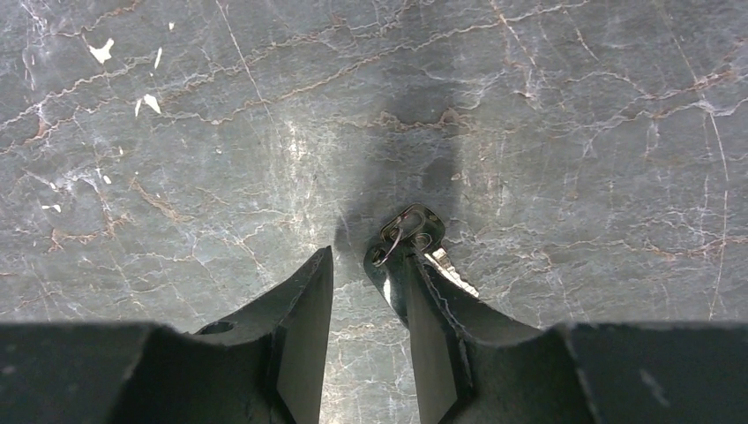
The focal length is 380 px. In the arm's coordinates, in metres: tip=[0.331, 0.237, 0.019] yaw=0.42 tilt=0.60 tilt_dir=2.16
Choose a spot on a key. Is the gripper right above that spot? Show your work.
Key: pixel (411, 231)
Where the gripper would land: (370, 248)
Gap right in the image ≈ 0.017 m
Gap up in the image ≈ 0.008 m
Image right, in the arm's axes = (cos(yaw), sin(yaw)) = (cos(0.42), sin(0.42)) = (0.913, 0.408)
Image up, in the arm's axes = (-sin(yaw), cos(yaw)) = (-0.408, 0.913)
Move = gap right · image right + gap up · image up = 0.017 · (0.913, 0.408) + 0.008 · (-0.408, 0.913) = (0.012, 0.014) m
Goal = tip + move = (0.331, 0.237) + (0.012, 0.014) = (0.343, 0.251) m
Length of the move = √(0.012² + 0.014²) = 0.018 m
Lined up (within 0.02 m)? 0.018 < 0.02, so yes
